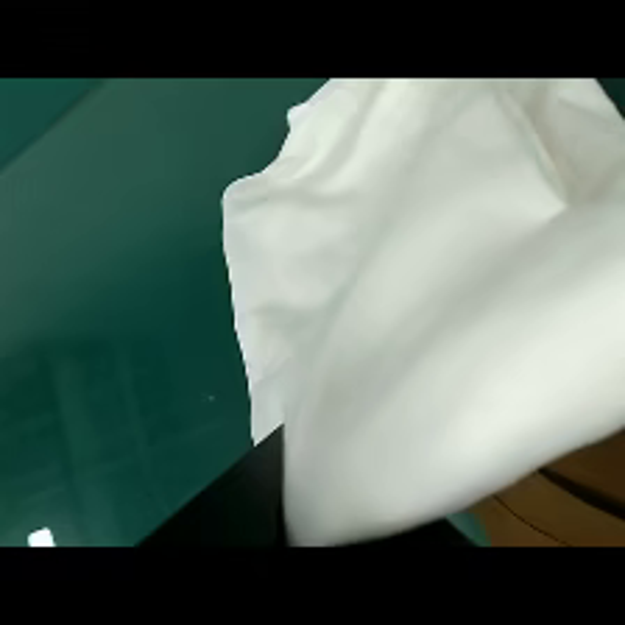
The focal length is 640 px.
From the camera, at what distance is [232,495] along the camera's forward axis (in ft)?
0.404

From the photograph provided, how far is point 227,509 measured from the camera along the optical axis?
0.384ft

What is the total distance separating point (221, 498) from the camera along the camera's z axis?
12.1 centimetres
